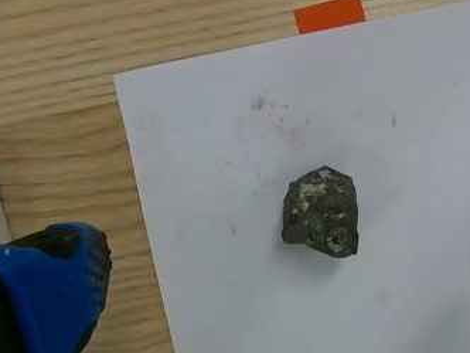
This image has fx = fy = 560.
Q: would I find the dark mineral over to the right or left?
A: right
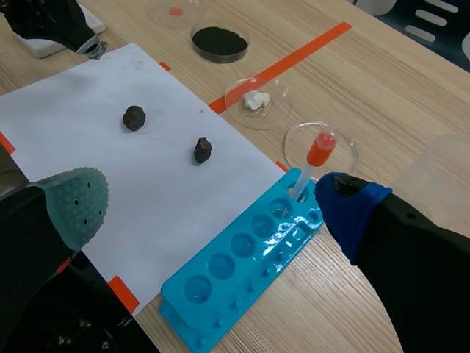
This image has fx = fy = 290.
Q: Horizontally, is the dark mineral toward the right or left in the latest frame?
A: left
